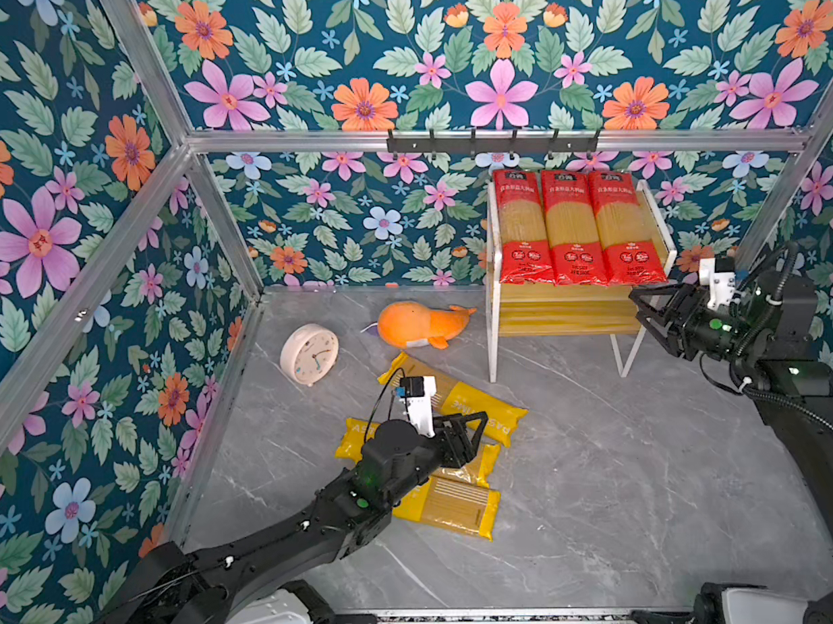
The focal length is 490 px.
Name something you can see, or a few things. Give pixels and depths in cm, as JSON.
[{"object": "red spaghetti bag front", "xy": [526, 258], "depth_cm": 77.2}, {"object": "red spaghetti bag under", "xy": [570, 211], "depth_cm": 85.0}, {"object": "black hook rail", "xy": [431, 147], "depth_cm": 93.3}, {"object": "orange plush whale toy", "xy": [401, 323], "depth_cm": 107.5}, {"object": "round pink alarm clock", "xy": [310, 353], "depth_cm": 101.7}]
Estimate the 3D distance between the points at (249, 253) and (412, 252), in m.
0.39
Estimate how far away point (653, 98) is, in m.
0.90
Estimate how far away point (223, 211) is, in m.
1.07
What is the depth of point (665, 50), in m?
0.83
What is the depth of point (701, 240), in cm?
115.7
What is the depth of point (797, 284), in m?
0.57
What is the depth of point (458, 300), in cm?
121.8
